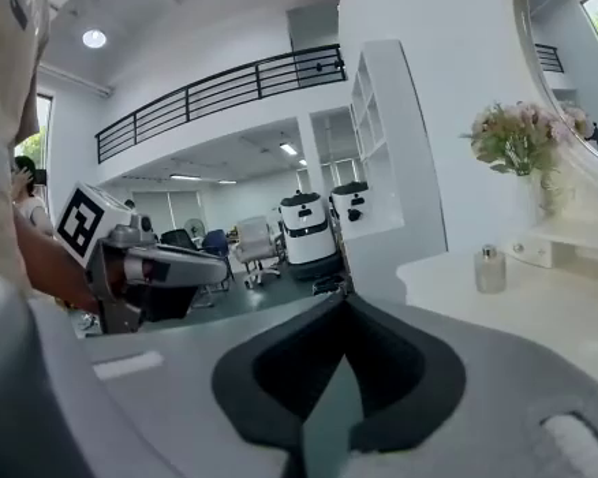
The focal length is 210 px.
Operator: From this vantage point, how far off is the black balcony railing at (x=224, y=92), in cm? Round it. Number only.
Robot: 315
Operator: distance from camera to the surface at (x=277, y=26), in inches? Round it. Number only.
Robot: 109
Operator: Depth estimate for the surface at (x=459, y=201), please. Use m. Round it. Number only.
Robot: 0.79
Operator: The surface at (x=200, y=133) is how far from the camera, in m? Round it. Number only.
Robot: 3.36
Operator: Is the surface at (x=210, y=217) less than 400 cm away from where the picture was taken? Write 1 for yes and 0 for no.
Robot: 0
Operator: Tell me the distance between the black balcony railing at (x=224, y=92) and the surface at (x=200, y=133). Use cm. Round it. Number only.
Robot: 86
